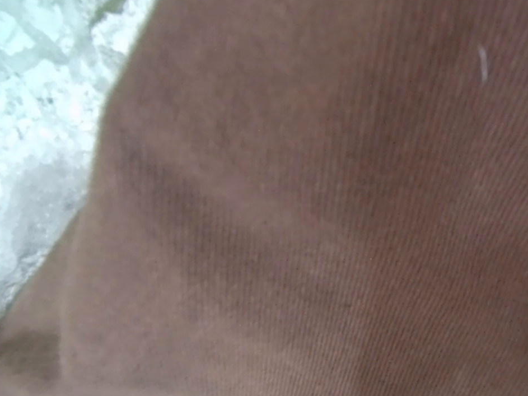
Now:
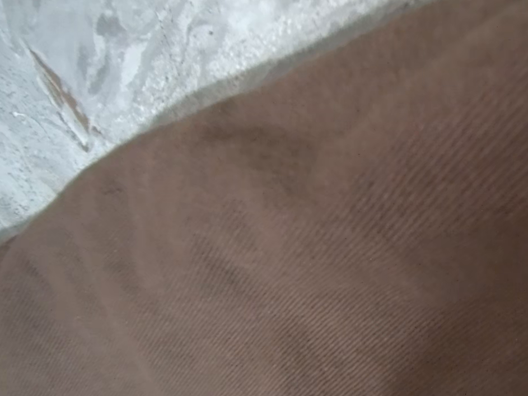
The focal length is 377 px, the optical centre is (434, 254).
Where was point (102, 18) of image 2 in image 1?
out of view
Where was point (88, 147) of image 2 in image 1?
out of view
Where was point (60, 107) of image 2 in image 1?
out of view
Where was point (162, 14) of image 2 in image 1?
out of view
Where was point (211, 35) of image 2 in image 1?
out of view
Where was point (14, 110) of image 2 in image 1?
out of view
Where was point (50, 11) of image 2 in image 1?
out of view
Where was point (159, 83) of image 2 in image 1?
out of view
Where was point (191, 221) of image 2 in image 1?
out of view
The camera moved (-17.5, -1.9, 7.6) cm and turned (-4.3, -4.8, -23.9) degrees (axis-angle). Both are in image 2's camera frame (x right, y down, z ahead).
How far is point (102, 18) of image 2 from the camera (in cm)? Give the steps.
Same point in image 1: out of view, so can't triangulate
Estimated depth ≈ 13.7 cm
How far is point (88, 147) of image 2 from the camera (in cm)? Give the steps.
Same point in image 1: out of view, so can't triangulate
Estimated depth ≈ 15.1 cm
